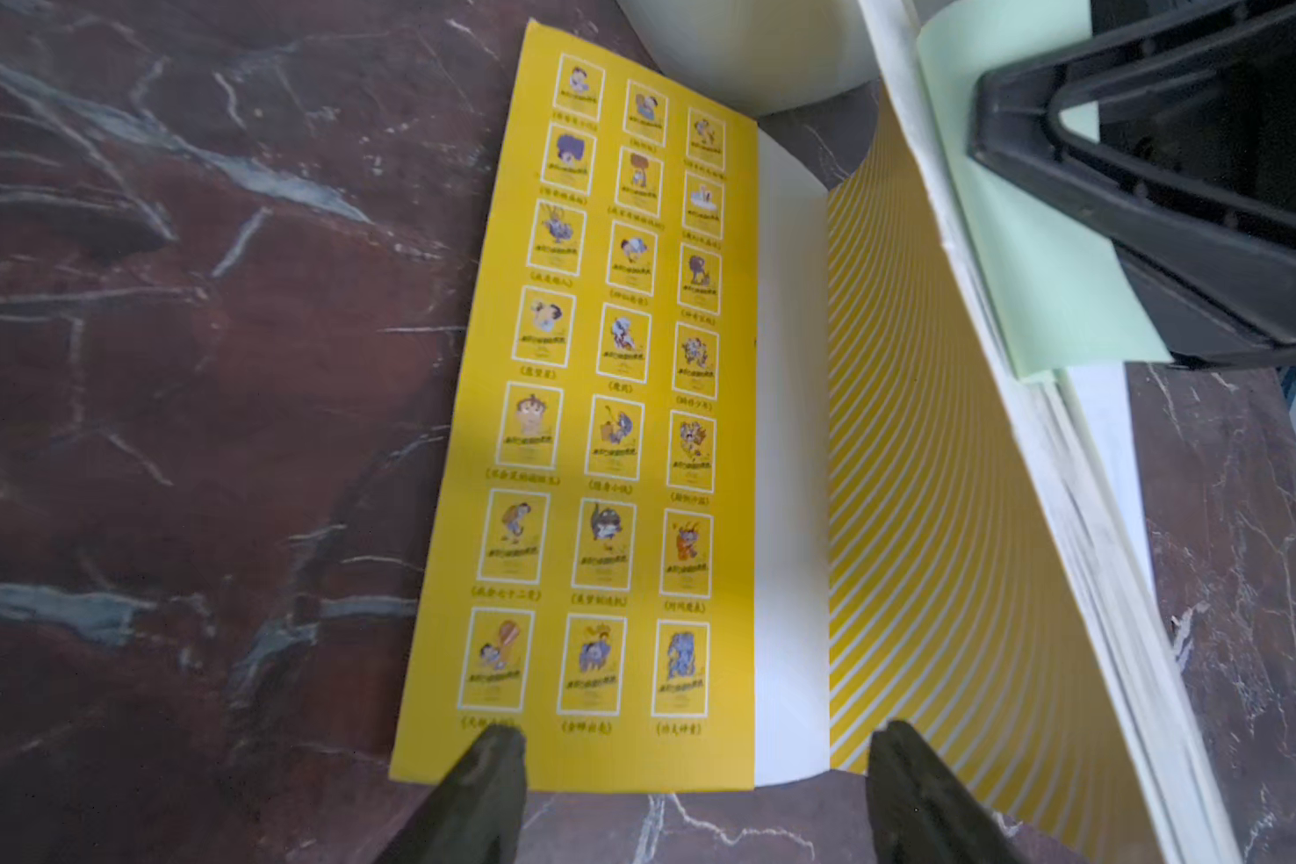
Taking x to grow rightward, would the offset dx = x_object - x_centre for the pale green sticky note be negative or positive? Positive
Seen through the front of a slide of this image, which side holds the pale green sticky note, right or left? Right
